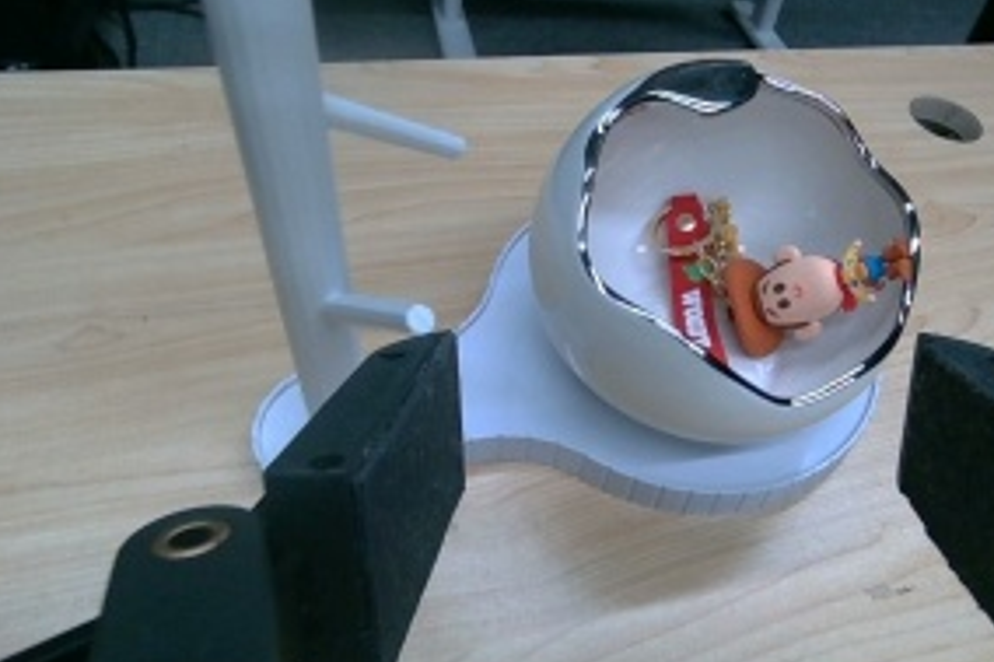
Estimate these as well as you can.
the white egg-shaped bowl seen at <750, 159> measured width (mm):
127
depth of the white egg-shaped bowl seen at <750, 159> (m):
0.308
